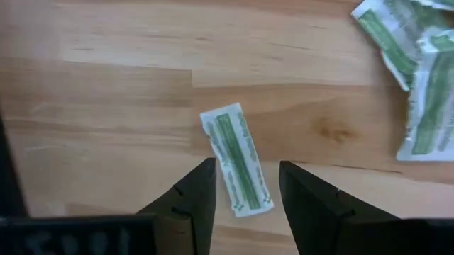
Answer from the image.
> Would the gripper still be short of the green-striped packet after advancing 20 millimeters in the direction it points? Yes or no?
No.
> How far to the left or right of where the gripper is pointing is the green-striped packet? No need to be exact. Answer in a sentence.
Centering the tool tip on the green-striped packet calls for a sideways translation of 6 millimeters left.
